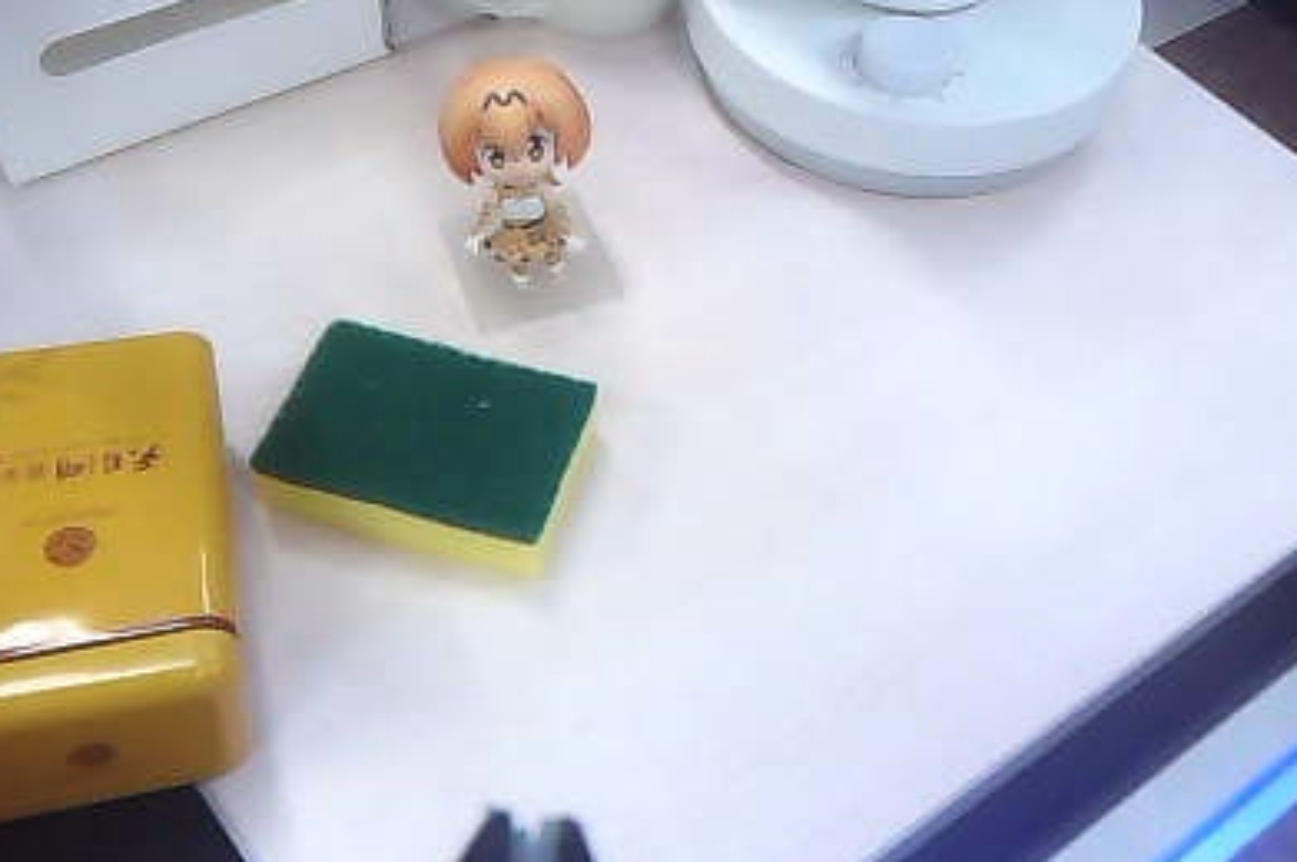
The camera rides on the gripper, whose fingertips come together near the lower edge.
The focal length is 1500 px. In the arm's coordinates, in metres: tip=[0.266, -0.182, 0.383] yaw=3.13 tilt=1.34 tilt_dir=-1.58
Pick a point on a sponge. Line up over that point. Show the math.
Sponge: at (403, 442)
Spot straight below the gripper: below the picture
Gap right in the picture: about -0.087 m
Gap up in the picture: about 0.291 m
Picture right, in the arm's axes = (cos(yaw), sin(yaw)) = (cos(3.13), sin(3.13)) = (-1.000, 0.012)
Picture up, in the arm's axes = (-sin(yaw), cos(yaw)) = (-0.012, -1.000)
Move = gap right * picture right + gap up * picture up = -0.087 * (-1.000, 0.012) + 0.291 * (-0.012, -1.000) = (0.084, -0.292) m
Target = tip + move = (0.266, -0.182) + (0.084, -0.292) = (0.350, -0.474) m
Length of the move = sqrt(0.084^2 + (-0.292)^2) = 0.304 m
Lined up already (within 0.02 m)? 0.304 >= 0.02, so no
